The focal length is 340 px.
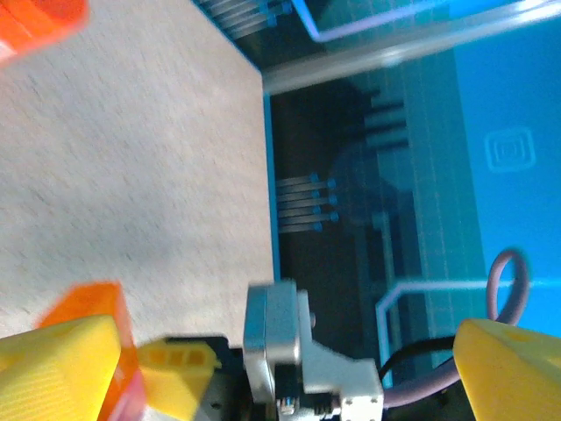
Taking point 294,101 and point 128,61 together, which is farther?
point 294,101

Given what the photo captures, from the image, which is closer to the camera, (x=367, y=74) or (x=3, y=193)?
(x=3, y=193)

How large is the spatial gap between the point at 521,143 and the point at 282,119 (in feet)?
1.619

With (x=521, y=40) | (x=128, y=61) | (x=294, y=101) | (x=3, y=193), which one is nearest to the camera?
(x=3, y=193)

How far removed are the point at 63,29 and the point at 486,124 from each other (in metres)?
0.694

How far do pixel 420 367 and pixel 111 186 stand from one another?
60.9 cm

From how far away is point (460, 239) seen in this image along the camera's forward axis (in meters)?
0.648

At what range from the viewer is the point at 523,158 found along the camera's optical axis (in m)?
0.622

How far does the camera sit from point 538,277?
592 mm

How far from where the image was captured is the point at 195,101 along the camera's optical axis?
53.7 centimetres

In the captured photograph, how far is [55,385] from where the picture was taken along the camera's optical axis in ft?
0.229

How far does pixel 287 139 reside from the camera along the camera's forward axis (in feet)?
2.676

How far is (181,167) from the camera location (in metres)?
0.485

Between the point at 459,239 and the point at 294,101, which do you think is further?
the point at 294,101

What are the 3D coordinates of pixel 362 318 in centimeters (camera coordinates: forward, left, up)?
(69.9, -16.8, -22.3)

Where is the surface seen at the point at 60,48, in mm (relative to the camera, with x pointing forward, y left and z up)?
(331, 216, 158)

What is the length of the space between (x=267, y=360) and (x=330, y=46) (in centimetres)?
74.0

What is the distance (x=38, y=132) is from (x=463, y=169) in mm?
676

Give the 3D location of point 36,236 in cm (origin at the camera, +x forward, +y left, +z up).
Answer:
(29.0, 21.0, -2.3)

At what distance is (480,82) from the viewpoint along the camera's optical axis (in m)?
0.666

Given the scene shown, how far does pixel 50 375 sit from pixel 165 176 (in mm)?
403

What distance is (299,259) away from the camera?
0.767 metres

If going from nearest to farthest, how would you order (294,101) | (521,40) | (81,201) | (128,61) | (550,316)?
1. (81,201)
2. (128,61)
3. (550,316)
4. (521,40)
5. (294,101)
